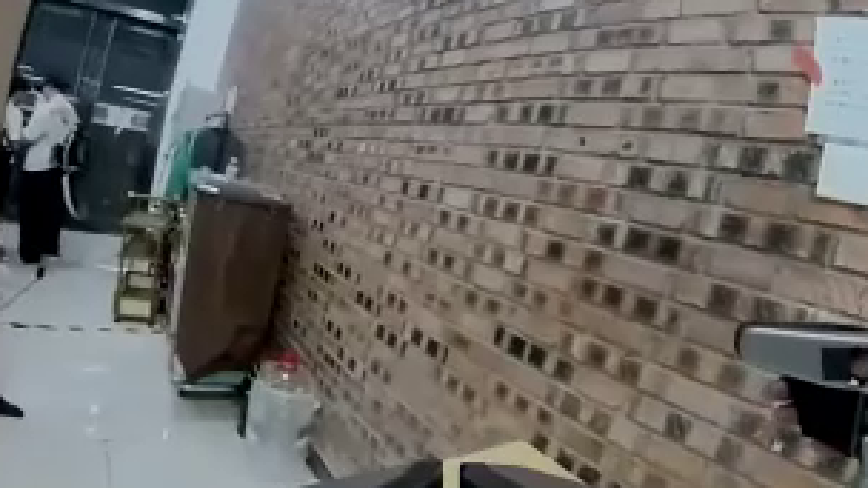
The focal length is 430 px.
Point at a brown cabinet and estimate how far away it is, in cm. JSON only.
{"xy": [226, 289], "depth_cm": 177.2}
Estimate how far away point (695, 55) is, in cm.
71.3
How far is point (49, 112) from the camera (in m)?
2.67
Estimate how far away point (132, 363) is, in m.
2.05
